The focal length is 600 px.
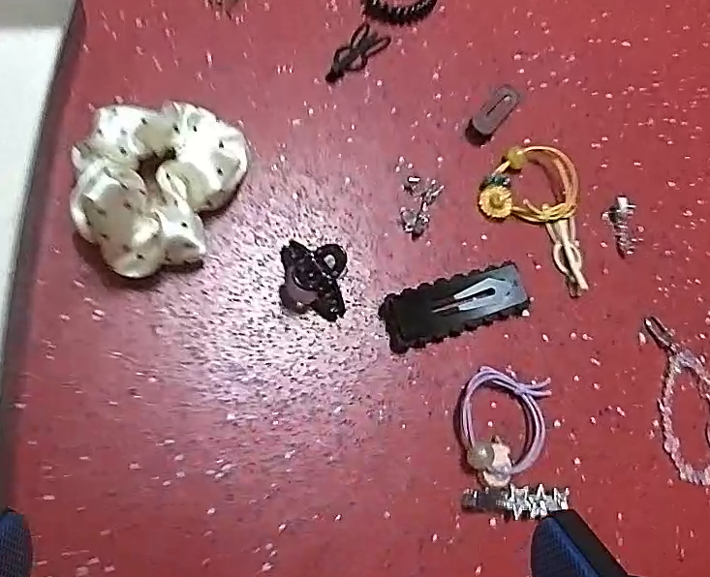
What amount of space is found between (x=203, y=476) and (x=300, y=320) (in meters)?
0.087

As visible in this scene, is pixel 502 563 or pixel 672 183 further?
pixel 672 183

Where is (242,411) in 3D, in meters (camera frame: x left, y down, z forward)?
(0.051, 0.056, 0.266)

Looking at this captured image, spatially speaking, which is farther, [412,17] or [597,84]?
[597,84]

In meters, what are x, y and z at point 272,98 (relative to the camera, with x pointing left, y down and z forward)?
(0.043, -0.106, 0.319)

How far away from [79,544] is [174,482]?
5.4 cm

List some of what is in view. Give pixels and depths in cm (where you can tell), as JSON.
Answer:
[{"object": "yellow hair tie", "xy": [534, 182]}, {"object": "cream dotted scrunchie", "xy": [158, 197], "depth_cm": 26.5}, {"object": "purple hair tie", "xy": [505, 419]}, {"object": "brown clip", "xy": [495, 114], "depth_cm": 35.1}, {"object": "silver star clip", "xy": [516, 501], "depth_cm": 28.0}, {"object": "black snap clip", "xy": [456, 305], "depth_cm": 30.2}]

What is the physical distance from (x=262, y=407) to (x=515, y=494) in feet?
0.437

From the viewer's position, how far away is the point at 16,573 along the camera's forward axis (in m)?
0.090

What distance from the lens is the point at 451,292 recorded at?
30.4cm

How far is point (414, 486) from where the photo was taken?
276mm

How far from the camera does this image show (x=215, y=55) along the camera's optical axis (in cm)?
31.9

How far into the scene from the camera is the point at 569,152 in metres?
0.362

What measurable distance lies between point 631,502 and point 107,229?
12.20 inches

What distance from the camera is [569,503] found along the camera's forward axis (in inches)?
11.55

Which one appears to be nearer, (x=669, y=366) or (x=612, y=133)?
(x=669, y=366)

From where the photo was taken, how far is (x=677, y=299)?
1.158ft

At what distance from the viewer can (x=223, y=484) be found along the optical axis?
0.254m
